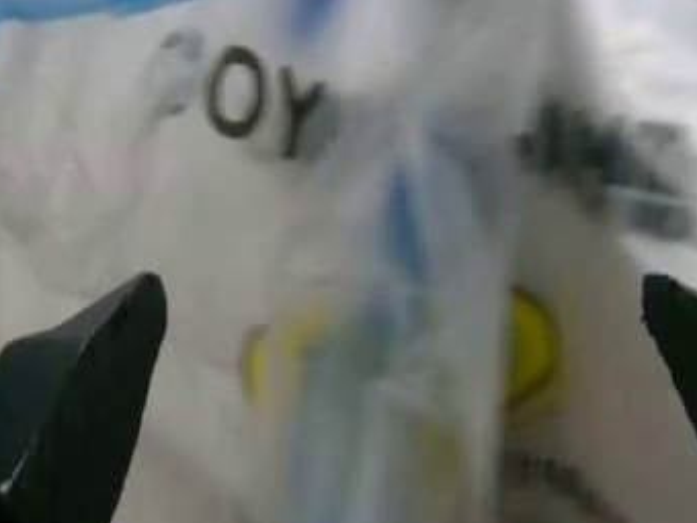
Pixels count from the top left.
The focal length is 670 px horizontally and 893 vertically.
The range from the camera to the point at (638, 392) is 30.6 cm.
The point at (435, 11) and the point at (638, 392) sit about 16.5 cm from each other.
The Euclidean distance from the point at (593, 226) to the point at (468, 161) measures 6.4 cm.
The point at (468, 161) is at a depth of 33.2 cm.
The point at (431, 33) is at a depth of 33.1 cm.
